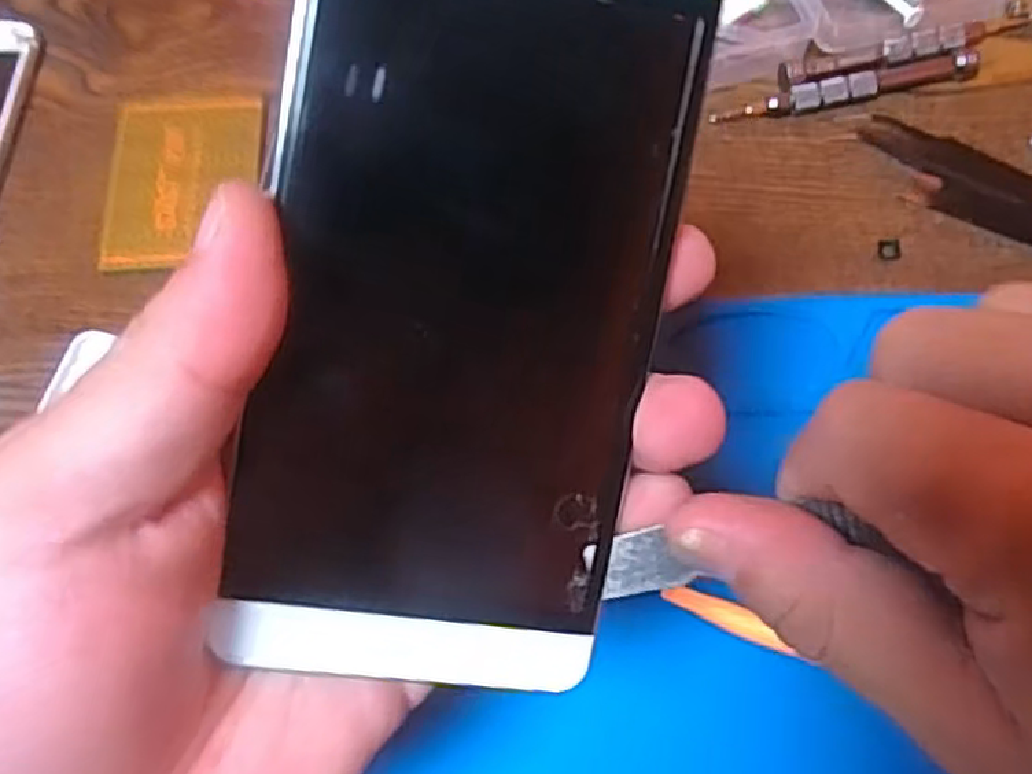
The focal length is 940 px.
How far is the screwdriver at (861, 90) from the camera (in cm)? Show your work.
Edges: (710, 119), (979, 61)
Actual size across the view ≈ 10.6 cm
Size in pixels = √((979 − 710)² + (119 − 61)²) = 275 px
Distance = focal length × actual size / size in pixels = 940 × 10.6 / 275 = 36.2 cm
